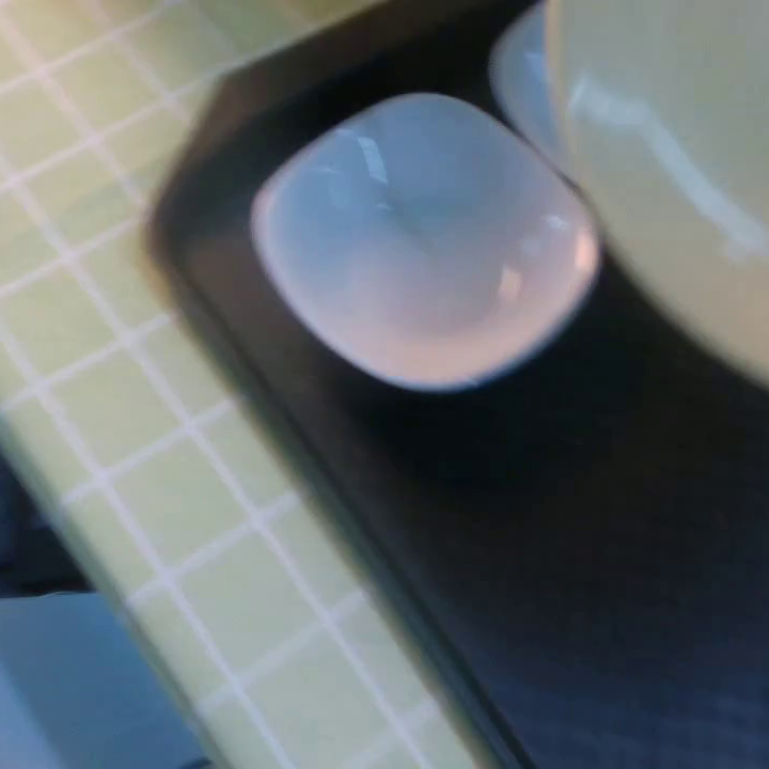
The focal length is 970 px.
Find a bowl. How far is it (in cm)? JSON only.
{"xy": [423, 233], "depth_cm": 43.3}
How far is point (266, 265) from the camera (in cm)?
42.8
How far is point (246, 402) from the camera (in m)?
0.403
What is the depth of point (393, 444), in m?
0.401
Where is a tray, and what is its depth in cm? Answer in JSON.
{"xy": [598, 514], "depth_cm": 39.7}
